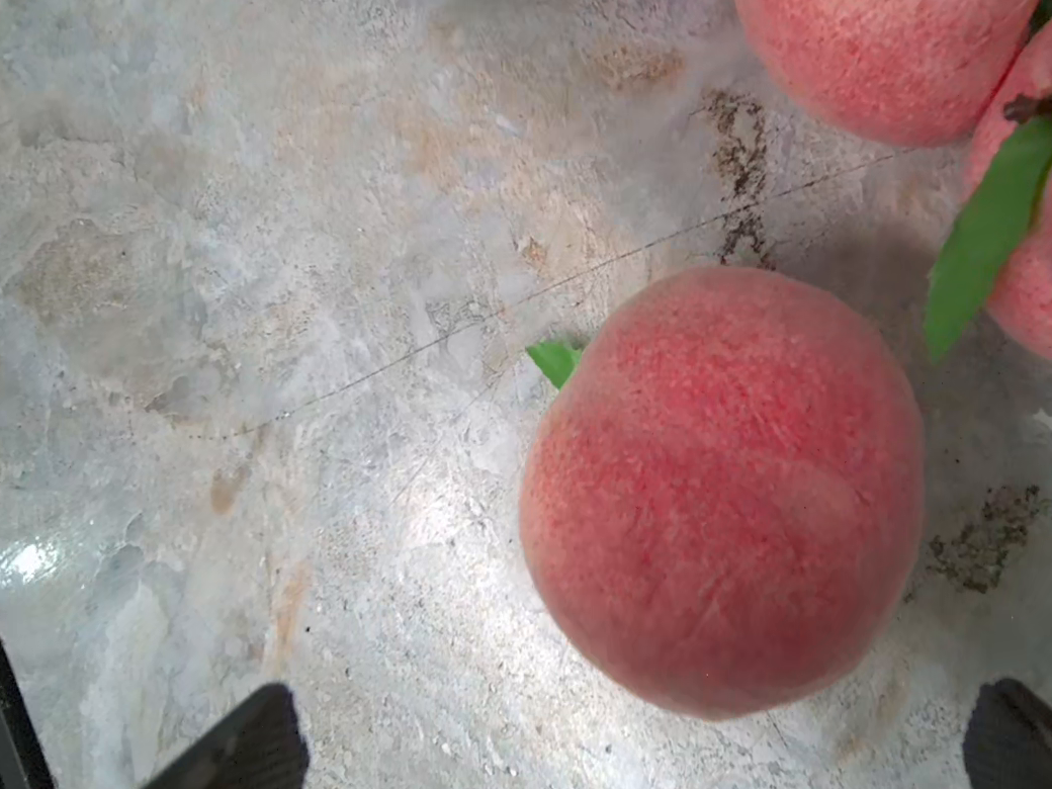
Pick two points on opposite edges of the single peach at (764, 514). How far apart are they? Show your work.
Physical size ≈ 6.5 cm
Edges: (565, 386), (897, 600)
Apparent size = √((897 − 565)² + (600 − 386)²) = 395 px
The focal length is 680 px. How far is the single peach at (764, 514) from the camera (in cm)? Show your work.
Distance from the camera = focal length × physical size ÷ apparent size = 680 × 6.5 ÷ 395 = 11.2 cm
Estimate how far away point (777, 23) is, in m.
0.144
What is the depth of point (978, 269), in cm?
12.6
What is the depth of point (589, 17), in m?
0.209
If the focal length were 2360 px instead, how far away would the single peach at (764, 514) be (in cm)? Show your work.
Distance from the camera = focal length × physical size ÷ apparent size = 2360 × 6.5 ÷ 395 = 38.8 cm
